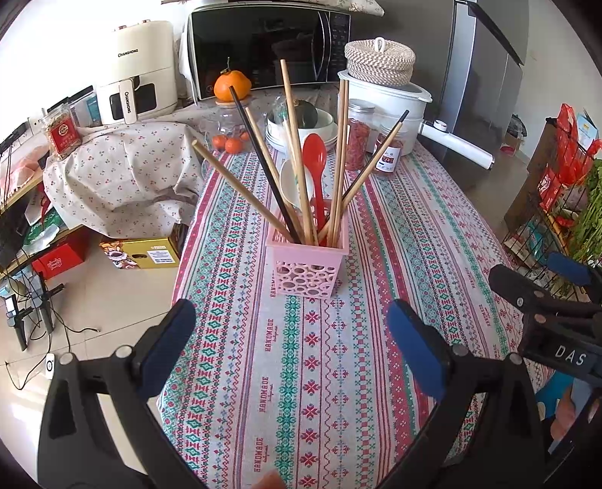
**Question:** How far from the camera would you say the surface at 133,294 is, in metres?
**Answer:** The camera is 0.585m from the surface at 133,294.

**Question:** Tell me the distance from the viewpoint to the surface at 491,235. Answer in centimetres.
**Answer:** 36.6cm, roughly.

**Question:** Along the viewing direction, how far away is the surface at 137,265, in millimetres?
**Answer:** Its depth is about 621mm.

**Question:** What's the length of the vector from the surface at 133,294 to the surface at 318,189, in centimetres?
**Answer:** It's about 67.3cm.

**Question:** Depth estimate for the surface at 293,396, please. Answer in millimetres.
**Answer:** Roughly 208mm.

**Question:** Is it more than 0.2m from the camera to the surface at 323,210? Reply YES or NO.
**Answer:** YES

